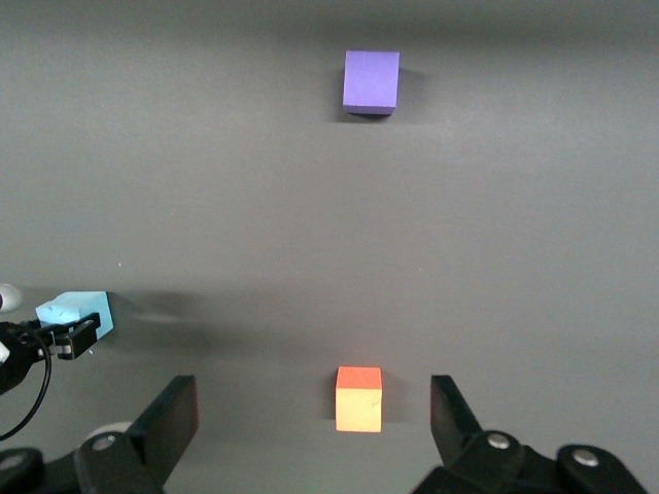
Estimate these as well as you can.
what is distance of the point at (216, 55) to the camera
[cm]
51.5 cm.
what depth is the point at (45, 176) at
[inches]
22.1 in.
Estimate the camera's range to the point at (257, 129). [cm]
52.8 cm.
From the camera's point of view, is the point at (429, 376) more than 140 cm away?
No.
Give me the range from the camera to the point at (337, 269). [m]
0.555 m.
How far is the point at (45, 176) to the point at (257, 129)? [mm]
315 mm.
